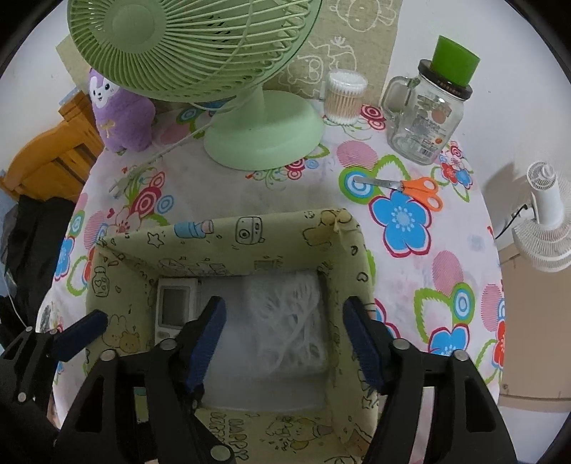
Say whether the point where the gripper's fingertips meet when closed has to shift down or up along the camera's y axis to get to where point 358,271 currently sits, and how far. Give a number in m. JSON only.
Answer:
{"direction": "up", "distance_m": 0.021}

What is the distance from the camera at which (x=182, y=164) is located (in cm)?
27.6

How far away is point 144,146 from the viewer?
0.295 m

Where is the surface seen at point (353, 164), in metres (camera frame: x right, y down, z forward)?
(0.090, -0.103, 0.260)

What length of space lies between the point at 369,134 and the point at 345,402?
0.330 metres

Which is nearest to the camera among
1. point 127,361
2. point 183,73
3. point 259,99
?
point 127,361

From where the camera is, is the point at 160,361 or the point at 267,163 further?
the point at 267,163

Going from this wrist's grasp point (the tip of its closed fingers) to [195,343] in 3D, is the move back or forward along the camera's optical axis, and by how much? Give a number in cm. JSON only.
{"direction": "back", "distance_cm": 5.0}

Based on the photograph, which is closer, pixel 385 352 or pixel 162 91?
pixel 385 352

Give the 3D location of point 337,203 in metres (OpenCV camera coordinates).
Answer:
(0.061, -0.046, 0.241)

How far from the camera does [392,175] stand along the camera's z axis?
0.254m

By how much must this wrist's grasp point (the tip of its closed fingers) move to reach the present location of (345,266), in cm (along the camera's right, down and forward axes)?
(3.7, -2.3, 0.0)

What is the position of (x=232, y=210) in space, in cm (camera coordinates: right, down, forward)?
(-5.9, -3.9, 24.4)

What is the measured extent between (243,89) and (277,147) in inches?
4.31

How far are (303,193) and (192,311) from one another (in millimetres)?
172

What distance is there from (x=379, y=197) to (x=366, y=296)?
17.3 cm

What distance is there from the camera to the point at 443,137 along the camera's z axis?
0.652 ft

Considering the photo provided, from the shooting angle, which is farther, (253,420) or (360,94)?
(360,94)

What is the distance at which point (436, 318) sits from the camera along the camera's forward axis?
18.8 centimetres

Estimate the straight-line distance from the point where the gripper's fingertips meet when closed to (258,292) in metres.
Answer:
0.060

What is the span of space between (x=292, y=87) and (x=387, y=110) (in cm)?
16.5

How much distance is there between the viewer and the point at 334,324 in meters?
0.152

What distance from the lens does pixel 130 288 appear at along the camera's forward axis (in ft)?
0.518

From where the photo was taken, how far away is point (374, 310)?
0.343 feet

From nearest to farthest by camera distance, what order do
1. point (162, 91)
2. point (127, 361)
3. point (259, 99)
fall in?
1. point (127, 361)
2. point (162, 91)
3. point (259, 99)

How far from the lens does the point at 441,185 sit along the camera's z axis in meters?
0.247

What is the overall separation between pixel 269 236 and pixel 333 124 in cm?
25.4
